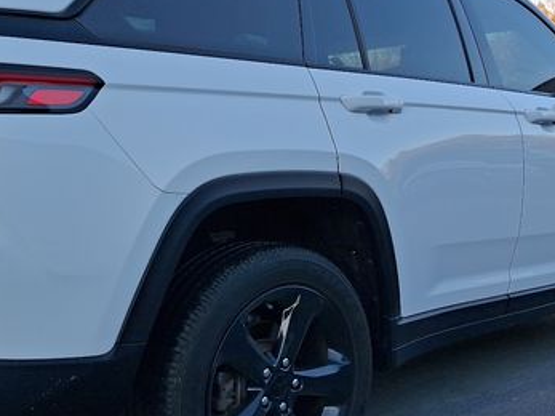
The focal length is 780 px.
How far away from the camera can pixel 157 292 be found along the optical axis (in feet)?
6.72

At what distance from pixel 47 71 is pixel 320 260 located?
1.07 metres

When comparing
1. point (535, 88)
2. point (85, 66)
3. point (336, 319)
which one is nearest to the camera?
point (85, 66)

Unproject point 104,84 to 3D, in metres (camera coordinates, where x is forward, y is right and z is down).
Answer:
(1.93, -0.43, -0.31)

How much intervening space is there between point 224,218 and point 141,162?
535mm

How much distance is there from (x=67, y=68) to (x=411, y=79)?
147 centimetres

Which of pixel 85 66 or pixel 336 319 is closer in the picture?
pixel 85 66

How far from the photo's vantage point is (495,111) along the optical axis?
10.6ft

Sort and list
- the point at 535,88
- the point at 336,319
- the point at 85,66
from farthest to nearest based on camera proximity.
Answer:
1. the point at 535,88
2. the point at 336,319
3. the point at 85,66

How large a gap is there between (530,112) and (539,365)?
4.73ft

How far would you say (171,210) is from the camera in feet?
6.74

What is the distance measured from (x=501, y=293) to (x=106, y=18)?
2095 mm

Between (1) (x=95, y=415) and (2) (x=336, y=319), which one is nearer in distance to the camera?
(1) (x=95, y=415)

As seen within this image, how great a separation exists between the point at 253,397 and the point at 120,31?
1.14 meters

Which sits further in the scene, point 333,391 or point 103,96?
point 333,391

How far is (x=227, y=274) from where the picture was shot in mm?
2210

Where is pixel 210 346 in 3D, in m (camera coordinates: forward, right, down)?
(2.14, -0.19, 0.38)

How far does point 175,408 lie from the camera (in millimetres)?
2091

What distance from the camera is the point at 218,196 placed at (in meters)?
2.15

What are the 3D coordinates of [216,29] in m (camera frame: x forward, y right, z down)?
(2.34, -0.18, -0.54)

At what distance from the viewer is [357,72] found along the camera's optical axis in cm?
271

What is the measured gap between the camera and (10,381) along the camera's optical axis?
1.86 meters

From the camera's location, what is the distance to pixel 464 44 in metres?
3.36
